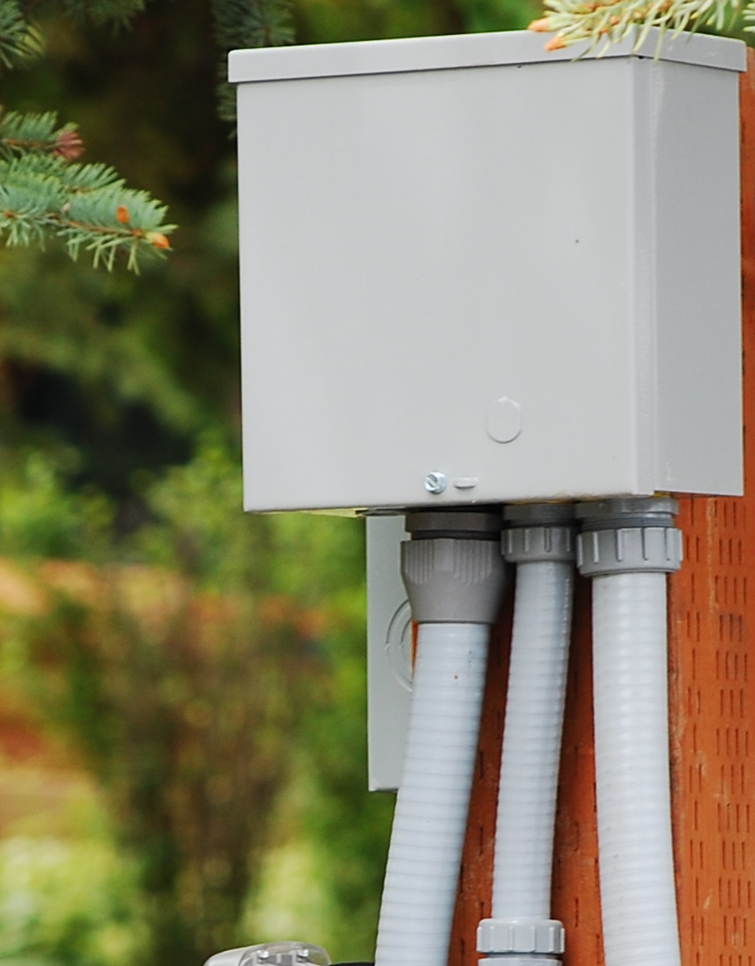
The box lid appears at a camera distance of 1.108 meters.
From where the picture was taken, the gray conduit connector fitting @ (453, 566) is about 1.153 meters away.
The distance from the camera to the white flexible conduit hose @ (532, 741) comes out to 1.131 meters.
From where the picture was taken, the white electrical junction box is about 1.098 meters away.
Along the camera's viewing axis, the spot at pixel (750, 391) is 1.170 meters out.
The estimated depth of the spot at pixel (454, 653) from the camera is 1.150 meters.
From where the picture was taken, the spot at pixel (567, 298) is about 1.083 meters away.
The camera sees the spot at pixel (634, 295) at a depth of 1.072 meters.
